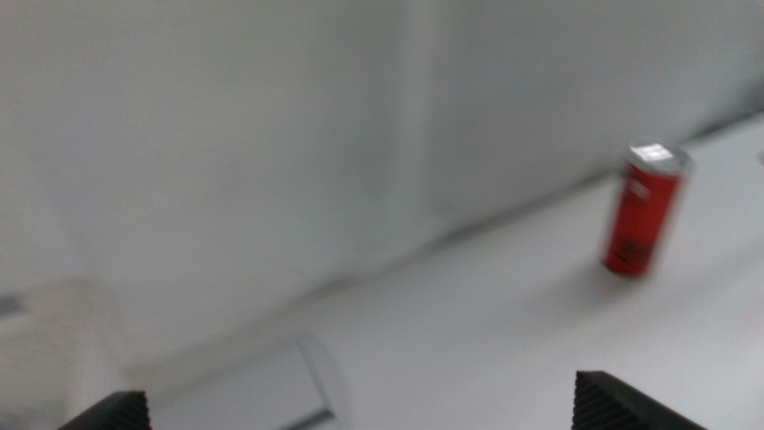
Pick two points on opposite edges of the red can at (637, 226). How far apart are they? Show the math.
Actual size: about 13.3 cm
Edges: (623, 273), (664, 142)
Apparent size = sqrt((664 - 623)^2 + (273 - 142)^2) = 137 px
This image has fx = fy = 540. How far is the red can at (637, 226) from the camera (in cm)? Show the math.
Depth = focal length * actual size / apparent size = 540 * 13.3 / 137 = 52.4 cm
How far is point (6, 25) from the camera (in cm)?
31.6
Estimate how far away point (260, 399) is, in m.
0.508
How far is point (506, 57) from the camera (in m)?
0.513
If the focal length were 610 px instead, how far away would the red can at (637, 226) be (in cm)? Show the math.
Depth = focal length * actual size / apparent size = 610 * 13.3 / 137 = 59.2 cm
